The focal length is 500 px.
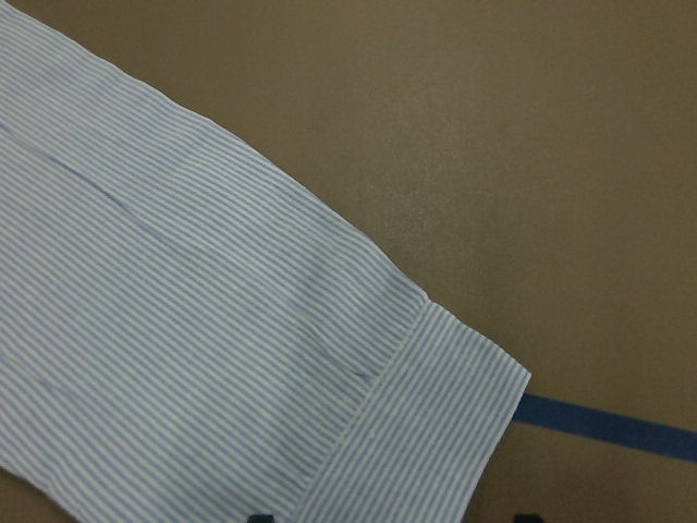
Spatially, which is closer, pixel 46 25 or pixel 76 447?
pixel 76 447

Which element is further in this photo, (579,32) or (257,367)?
(579,32)

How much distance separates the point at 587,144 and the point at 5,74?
26.0cm

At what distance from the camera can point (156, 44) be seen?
23.5 centimetres

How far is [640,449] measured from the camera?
6.53 inches

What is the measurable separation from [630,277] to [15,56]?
0.28 metres

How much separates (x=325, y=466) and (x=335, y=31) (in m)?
0.19

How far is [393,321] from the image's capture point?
18.3 centimetres

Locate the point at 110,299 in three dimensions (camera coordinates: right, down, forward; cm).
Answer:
(-8.8, 1.4, 18.4)

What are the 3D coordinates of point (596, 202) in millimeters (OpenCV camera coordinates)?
(100, -23, 204)

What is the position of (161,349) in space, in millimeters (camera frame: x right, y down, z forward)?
(-66, 31, 177)

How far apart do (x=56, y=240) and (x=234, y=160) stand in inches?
2.96

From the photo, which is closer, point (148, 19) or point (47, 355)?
point (47, 355)

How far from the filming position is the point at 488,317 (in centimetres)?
18.3

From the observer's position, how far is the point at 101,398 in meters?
0.17

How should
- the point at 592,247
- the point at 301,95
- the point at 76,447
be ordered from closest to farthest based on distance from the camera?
the point at 76,447, the point at 592,247, the point at 301,95

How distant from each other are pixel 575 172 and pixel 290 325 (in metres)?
0.13

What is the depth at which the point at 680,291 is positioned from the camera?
18.8 cm

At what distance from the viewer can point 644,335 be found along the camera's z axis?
18.1 centimetres

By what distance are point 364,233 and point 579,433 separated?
0.336 feet

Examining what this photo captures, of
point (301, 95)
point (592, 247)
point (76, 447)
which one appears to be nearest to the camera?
point (76, 447)

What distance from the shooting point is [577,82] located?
22.9 centimetres

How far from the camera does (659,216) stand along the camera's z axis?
20.1 centimetres
